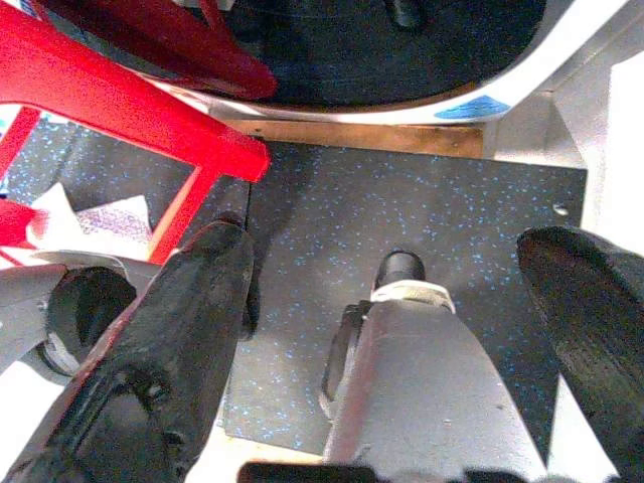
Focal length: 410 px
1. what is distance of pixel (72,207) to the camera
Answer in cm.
73.0 cm
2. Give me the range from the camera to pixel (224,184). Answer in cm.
67.6 cm
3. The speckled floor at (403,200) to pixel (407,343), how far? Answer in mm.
472 mm
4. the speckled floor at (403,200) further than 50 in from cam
no
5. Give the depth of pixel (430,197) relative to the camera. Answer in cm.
61.4 cm
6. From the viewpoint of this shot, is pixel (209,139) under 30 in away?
yes
